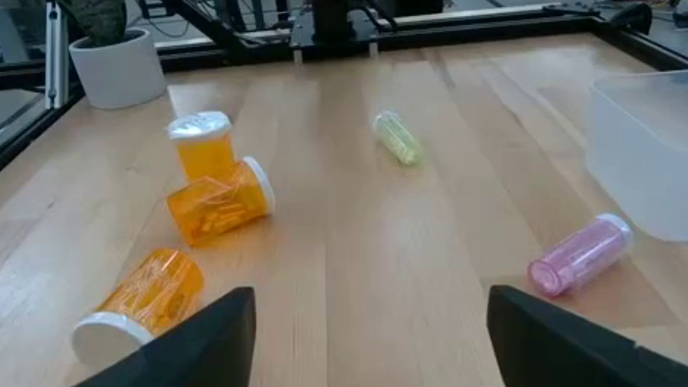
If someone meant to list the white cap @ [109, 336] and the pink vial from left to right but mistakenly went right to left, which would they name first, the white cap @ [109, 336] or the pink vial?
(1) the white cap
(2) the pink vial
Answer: (2) the pink vial
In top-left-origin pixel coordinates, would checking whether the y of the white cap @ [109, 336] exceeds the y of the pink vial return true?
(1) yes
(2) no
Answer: (1) yes
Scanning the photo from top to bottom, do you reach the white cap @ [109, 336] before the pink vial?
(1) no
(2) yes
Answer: (1) no
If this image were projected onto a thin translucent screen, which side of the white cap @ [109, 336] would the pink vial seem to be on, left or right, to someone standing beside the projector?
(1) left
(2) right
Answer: (2) right
